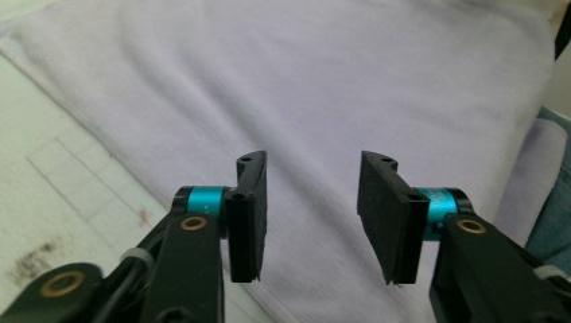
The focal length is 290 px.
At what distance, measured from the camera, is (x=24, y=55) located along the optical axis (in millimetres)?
251

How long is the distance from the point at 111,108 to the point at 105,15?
0.140 m

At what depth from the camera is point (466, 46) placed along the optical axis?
0.859ft

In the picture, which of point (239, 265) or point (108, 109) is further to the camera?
point (108, 109)

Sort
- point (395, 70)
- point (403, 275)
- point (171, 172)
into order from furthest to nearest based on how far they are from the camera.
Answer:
point (395, 70) → point (171, 172) → point (403, 275)

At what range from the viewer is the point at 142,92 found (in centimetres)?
22.4

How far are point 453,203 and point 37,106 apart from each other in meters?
0.272

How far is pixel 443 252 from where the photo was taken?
0.228 ft

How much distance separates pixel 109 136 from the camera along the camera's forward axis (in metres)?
0.198

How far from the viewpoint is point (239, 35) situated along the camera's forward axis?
0.867 feet

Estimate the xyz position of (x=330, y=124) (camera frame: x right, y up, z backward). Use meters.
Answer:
(0.031, 0.026, -0.206)

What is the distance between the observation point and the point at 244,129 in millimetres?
202

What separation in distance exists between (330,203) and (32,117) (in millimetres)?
219

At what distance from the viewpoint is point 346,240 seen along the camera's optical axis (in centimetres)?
15.8

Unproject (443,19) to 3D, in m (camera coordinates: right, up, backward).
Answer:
(0.157, 0.141, -0.288)

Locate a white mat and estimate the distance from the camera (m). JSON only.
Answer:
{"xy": [61, 182], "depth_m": 0.178}

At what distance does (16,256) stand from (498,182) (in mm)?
279

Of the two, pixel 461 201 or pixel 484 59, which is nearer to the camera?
pixel 461 201
